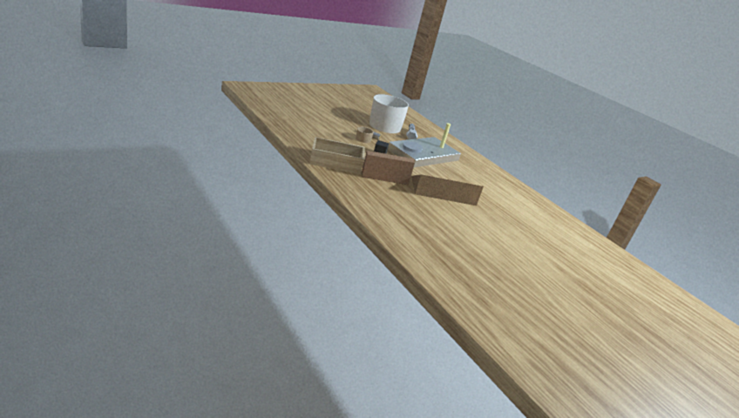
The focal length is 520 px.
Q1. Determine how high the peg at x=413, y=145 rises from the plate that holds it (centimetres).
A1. Around 0.7 centimetres.

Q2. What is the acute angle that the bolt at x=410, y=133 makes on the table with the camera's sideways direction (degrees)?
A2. Around 86°.

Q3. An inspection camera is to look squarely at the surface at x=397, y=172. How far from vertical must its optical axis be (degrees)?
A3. Around 90°.

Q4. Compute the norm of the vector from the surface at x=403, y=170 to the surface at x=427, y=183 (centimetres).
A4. Around 6.0 centimetres.

